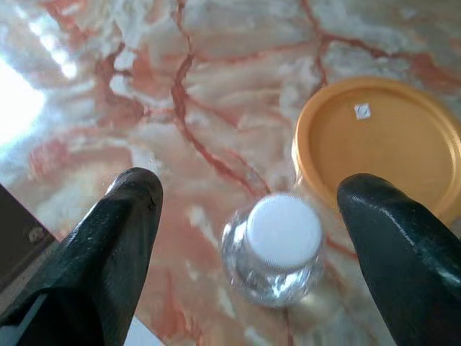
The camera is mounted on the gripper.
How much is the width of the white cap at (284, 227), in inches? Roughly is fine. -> About 1 in, judging by the image.
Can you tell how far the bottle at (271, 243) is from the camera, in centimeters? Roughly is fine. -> Estimated at 10 cm.
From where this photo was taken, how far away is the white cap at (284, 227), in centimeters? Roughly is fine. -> I'd estimate 10 cm.
